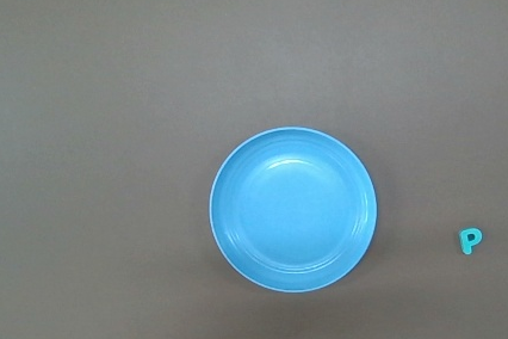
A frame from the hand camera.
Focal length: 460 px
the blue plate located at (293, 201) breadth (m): 0.197
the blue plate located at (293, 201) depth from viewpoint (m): 0.562
